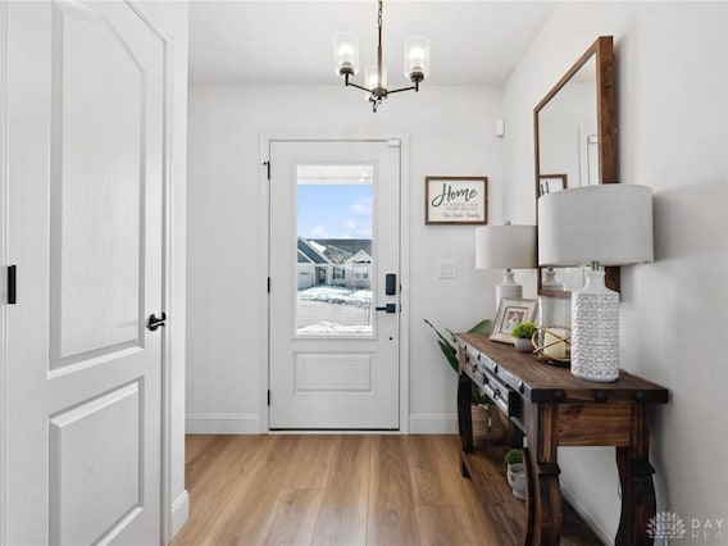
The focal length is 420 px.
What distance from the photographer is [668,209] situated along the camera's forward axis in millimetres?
1293

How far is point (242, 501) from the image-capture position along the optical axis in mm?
2136

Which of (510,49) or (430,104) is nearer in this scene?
(510,49)

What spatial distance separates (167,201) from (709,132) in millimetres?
1919

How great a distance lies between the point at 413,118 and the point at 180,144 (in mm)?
1698

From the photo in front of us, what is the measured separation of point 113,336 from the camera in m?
1.48

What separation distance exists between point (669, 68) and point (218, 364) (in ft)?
9.83

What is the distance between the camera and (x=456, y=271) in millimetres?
3025

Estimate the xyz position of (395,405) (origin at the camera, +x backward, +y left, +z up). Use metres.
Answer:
(-3.04, -0.23, -0.96)

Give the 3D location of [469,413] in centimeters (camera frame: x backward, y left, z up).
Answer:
(-247, -63, -83)

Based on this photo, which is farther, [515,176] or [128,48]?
[515,176]

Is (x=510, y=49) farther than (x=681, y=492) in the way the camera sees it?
Yes

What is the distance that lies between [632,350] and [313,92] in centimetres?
260

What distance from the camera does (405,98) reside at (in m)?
3.03

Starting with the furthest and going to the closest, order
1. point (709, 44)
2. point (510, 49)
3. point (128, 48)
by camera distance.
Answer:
point (510, 49)
point (128, 48)
point (709, 44)

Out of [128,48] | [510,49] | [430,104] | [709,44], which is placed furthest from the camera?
[430,104]

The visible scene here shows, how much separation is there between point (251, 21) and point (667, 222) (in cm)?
224

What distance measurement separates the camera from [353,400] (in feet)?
10.0

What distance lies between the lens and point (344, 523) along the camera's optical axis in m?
1.93

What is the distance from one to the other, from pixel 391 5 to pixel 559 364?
1.91 meters

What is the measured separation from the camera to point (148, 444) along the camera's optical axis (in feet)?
5.49

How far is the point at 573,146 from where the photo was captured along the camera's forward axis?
73.9 inches

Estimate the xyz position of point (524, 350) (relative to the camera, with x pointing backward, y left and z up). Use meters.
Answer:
(-1.87, -0.73, -0.35)
